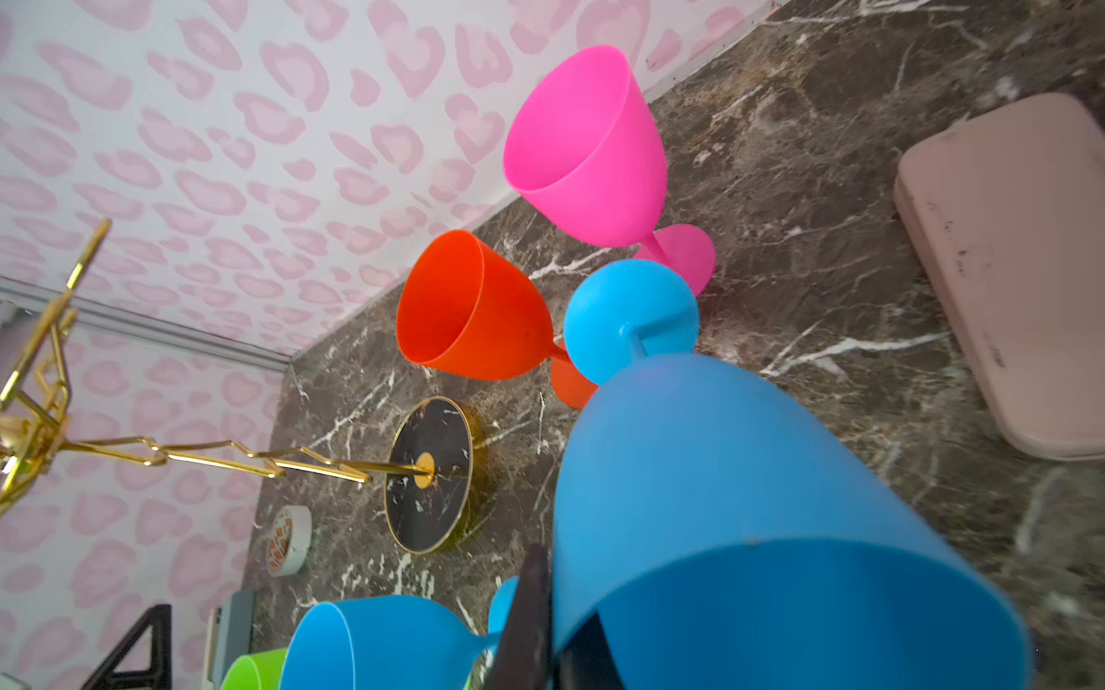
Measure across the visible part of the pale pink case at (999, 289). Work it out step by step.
Physical span: about 15.5 cm
Opposite edges: (999, 108), (999, 425)
Span in pixels = 425 - 108 = 317 px
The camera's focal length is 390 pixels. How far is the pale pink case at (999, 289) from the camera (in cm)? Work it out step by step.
Depth = focal length * physical span / span in pixels = 390 * 15.5 / 317 = 19.1 cm
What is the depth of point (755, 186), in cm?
30.6
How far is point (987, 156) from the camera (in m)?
0.201
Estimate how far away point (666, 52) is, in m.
0.400
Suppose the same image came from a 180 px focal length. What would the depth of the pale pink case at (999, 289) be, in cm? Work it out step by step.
Depth = focal length * physical span / span in pixels = 180 * 15.5 / 317 = 8.8 cm
